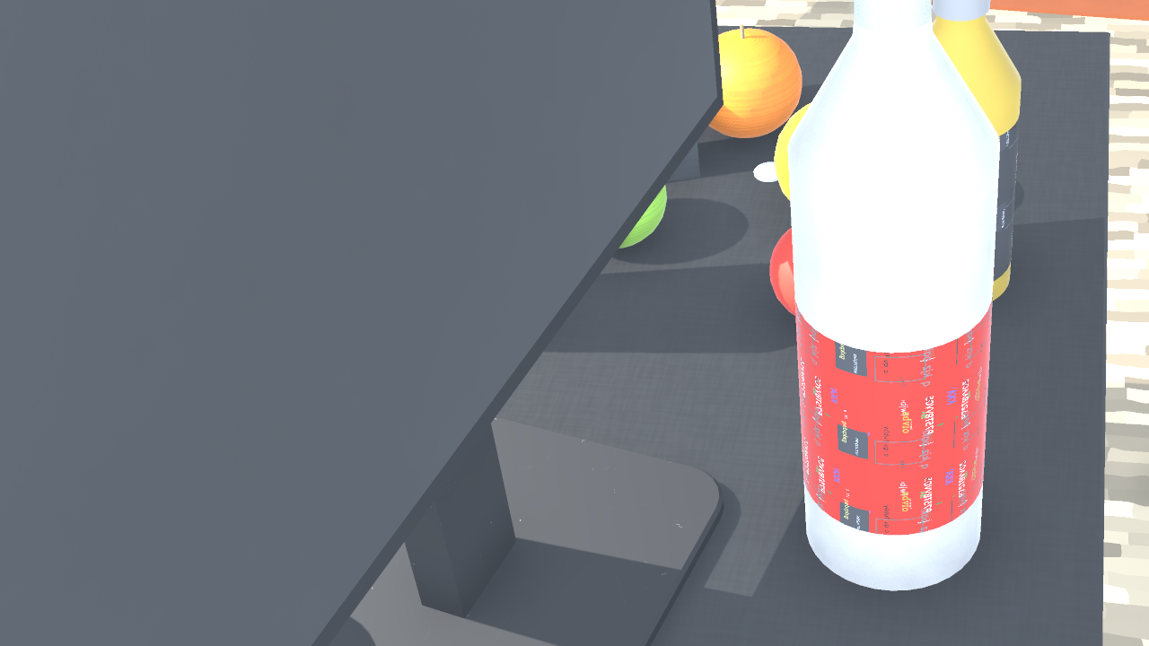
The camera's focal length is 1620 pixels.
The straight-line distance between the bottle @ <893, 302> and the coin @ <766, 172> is forty-one centimetres.
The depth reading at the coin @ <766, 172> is one hundred eight centimetres.
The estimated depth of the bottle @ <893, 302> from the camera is sixty-eight centimetres.
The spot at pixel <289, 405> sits sixty-one centimetres from the camera.
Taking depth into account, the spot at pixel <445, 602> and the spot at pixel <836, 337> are twenty-four centimetres apart.
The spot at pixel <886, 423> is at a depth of seventy-three centimetres.
